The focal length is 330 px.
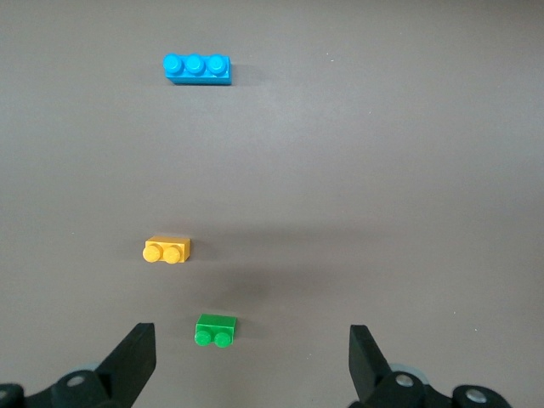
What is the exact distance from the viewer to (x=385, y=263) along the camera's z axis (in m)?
0.569

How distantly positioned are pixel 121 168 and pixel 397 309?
1.744ft

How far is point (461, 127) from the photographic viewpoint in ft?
1.768

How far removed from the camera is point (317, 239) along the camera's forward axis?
56.1 cm

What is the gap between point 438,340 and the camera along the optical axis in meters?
0.591

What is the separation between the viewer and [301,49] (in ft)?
1.698

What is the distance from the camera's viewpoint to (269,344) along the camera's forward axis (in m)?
0.587

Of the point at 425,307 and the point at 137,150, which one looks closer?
the point at 137,150

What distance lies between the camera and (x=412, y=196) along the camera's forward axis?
553 mm

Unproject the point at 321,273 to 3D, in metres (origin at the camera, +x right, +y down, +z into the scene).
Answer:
(0.081, 0.113, 0.570)

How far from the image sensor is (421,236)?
56.3 cm

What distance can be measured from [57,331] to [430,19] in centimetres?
81.6

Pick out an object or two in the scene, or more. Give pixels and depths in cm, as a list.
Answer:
- green two-stud brick (215, 331): 54.2 cm

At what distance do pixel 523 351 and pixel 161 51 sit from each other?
814 millimetres

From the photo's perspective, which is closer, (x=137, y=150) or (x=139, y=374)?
(x=139, y=374)

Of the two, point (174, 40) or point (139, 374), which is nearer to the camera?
point (139, 374)

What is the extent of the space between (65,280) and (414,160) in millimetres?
629

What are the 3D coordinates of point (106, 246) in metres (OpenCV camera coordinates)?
(-0.285, 0.067, 0.557)
